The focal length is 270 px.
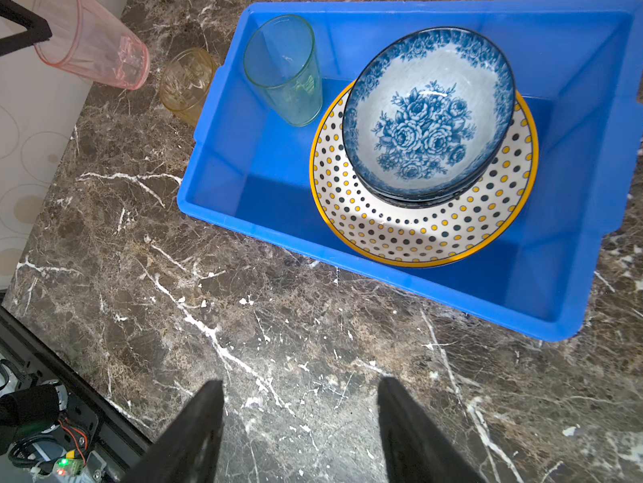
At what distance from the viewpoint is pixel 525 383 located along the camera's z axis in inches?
10.75

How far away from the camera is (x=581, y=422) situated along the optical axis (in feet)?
0.851

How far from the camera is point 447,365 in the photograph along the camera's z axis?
0.952ft

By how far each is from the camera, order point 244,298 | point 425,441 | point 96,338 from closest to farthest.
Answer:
point 425,441, point 244,298, point 96,338

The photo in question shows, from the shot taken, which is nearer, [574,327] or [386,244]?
[574,327]

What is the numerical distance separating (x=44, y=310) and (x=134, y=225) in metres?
0.238

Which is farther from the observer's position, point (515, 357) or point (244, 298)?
point (244, 298)

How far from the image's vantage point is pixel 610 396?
10.15 inches

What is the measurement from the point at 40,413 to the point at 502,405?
59.3cm

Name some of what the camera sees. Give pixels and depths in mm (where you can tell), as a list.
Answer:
- amber tumbler (187, 83)
- plastic bin (249, 179): 379 mm

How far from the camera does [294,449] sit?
31.3 centimetres

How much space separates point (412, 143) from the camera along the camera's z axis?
25.3 centimetres

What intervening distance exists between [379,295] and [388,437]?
236 mm

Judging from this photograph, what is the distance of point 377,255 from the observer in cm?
26.4

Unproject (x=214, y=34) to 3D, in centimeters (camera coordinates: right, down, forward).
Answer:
(-18.5, -33.4, 44.9)

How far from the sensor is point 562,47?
25.0cm

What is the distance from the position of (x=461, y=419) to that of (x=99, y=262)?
55.9cm

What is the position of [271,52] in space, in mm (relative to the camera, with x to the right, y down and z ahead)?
(-63, -221, 332)
